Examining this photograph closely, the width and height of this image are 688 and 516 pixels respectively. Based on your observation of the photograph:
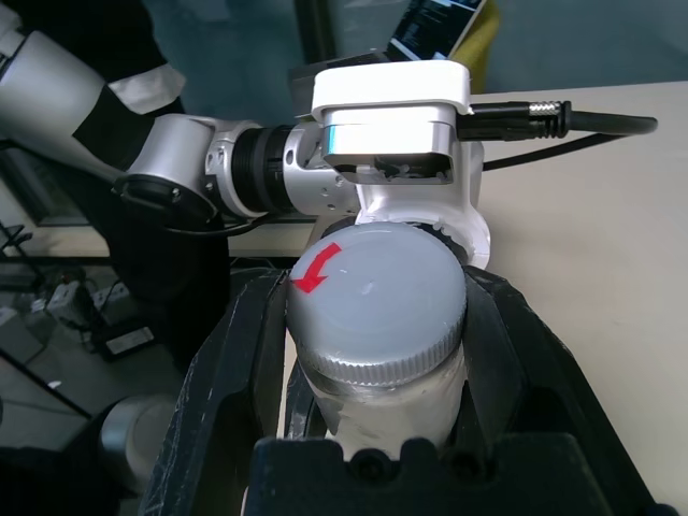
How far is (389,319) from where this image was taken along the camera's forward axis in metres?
0.10

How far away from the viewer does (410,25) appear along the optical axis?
0.88 metres

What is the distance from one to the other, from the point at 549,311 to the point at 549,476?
0.29m

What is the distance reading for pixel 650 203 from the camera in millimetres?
401

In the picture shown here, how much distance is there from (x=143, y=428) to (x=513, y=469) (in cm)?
40.6

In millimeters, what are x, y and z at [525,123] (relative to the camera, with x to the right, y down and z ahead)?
(72, -52, 160)

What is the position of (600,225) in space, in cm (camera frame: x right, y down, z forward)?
(24.6, -3.0, 38.9)

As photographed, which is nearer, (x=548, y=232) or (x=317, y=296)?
(x=317, y=296)

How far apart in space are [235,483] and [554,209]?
42.7cm

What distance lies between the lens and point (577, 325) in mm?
304

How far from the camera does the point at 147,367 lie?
1094 millimetres

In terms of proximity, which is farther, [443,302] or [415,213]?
[415,213]

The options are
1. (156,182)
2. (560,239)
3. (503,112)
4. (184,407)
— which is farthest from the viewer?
(560,239)

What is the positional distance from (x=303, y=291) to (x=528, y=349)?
5.9 cm

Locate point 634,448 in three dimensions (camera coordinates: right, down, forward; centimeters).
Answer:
(16.8, 10.8, 23.4)

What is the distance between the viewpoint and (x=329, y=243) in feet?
0.42

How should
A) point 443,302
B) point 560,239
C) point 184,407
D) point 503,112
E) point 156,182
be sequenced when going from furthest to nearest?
point 560,239, point 156,182, point 503,112, point 443,302, point 184,407

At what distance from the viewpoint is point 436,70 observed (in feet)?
0.47

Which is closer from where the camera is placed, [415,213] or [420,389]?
[420,389]

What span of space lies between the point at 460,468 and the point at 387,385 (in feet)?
0.13

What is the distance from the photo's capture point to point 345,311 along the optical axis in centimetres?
10.8

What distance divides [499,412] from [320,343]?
0.143 ft

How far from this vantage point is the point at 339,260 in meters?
0.12
